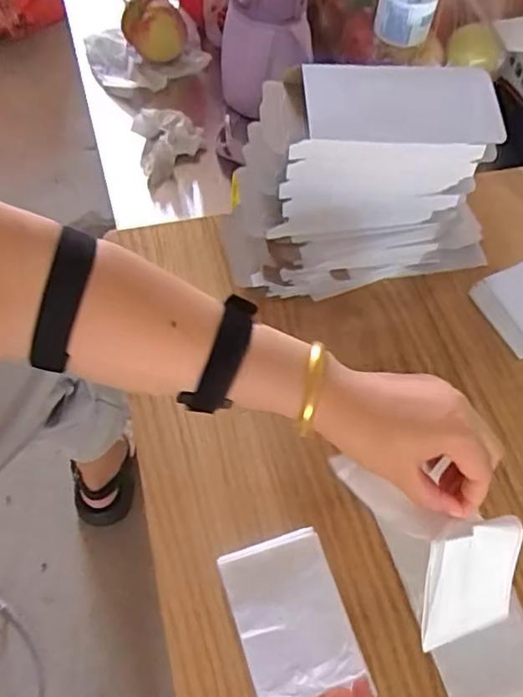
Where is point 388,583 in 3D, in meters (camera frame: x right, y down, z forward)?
(0.102, 0.190, 0.474)

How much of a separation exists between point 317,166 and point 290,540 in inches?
11.76

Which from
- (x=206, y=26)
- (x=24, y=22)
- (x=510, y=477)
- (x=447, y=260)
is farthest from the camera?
(x=24, y=22)

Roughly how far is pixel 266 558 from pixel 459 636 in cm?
16.0

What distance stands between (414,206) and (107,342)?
319 millimetres

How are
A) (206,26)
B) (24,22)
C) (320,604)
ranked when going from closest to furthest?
(320,604)
(206,26)
(24,22)

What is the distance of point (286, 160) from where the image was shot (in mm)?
494

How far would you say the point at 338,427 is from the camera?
1.309ft

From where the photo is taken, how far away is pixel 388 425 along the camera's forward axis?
1.281ft

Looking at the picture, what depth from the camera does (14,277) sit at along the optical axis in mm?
342

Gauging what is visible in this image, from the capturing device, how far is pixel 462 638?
17.78 inches

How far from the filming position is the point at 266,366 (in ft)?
1.275

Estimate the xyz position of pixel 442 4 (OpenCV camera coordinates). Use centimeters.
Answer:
(24.3, -45.5, 85.0)

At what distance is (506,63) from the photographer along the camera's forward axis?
32.24 inches

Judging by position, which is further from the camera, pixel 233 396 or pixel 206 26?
pixel 206 26

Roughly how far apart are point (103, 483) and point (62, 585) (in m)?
0.180

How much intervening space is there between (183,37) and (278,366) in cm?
71.4

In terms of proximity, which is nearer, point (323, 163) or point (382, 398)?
point (382, 398)

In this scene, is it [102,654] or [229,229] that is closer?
[229,229]

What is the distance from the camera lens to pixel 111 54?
91.3cm

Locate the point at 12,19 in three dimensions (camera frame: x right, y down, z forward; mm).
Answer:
(-675, -890, 1791)

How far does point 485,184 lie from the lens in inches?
28.40

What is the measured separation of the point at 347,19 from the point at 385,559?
747 mm
